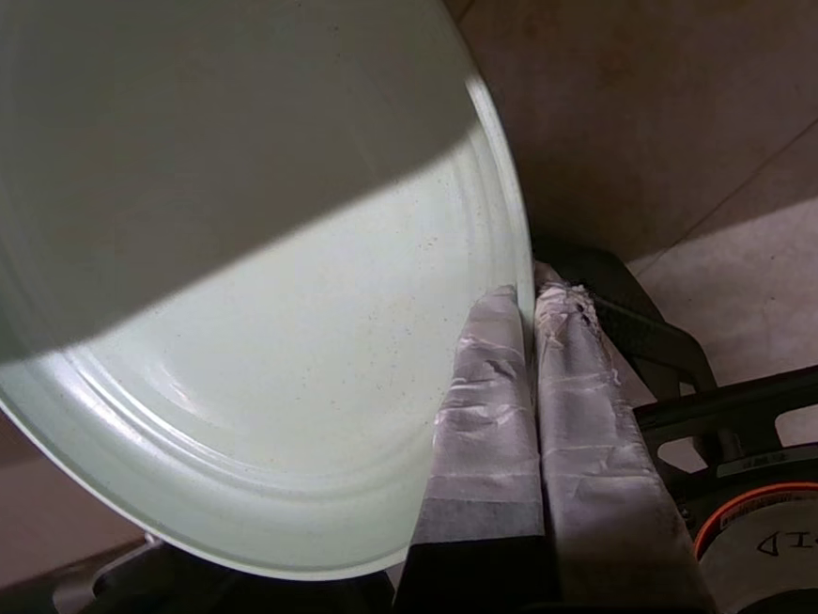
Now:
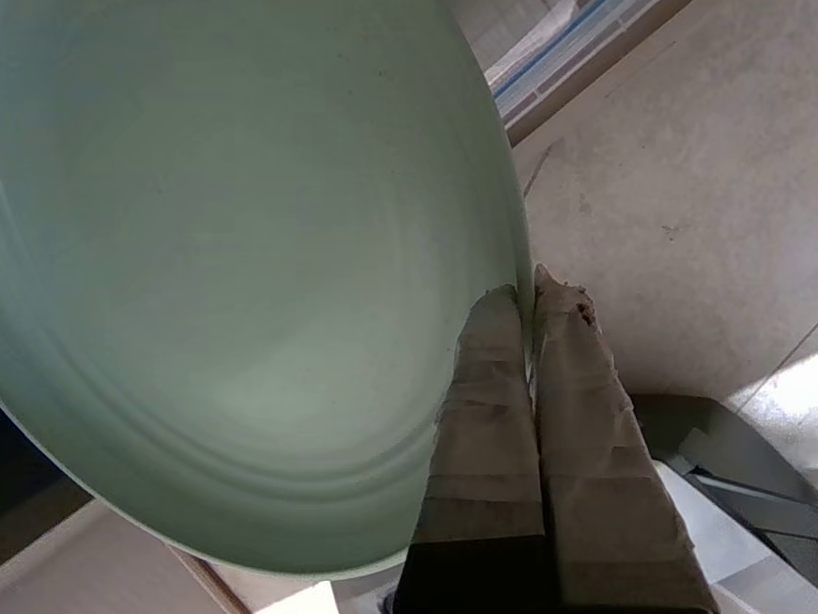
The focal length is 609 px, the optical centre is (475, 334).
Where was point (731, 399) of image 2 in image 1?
[633, 263]
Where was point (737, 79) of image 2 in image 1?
out of view
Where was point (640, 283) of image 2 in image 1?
[569, 126]
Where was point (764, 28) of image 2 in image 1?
out of view
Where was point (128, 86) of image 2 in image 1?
out of view
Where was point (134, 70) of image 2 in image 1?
out of view
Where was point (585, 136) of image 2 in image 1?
out of view
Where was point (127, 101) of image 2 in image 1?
out of view
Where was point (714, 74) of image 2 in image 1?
out of view
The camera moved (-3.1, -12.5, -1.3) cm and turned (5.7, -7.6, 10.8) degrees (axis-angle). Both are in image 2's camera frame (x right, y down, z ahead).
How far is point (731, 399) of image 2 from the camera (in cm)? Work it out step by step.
In image 1: (633, 263)
Lens distortion: small
Corrected for the turn = (633, 263) rotated by (-5.7, 7.6, -10.8) degrees = (709, 285)
Parallax in y = 285 − 399 = -114 px
Pixels from centre = 285 − 334 = -49 px
Depth = (focal length × move down − pixels from centre × move ahead) ÷ parallax = (609 × (-12.5) − (-49) × (-1.3)) ÷ (-114) = (-7612.5 − 63.7) ÷ (-114) = -7676.2 ÷ (-114) = 67.3 cm
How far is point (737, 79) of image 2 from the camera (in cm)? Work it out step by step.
In image 1: out of view, so can't triangulate
Depth ≈ 56.1 cm
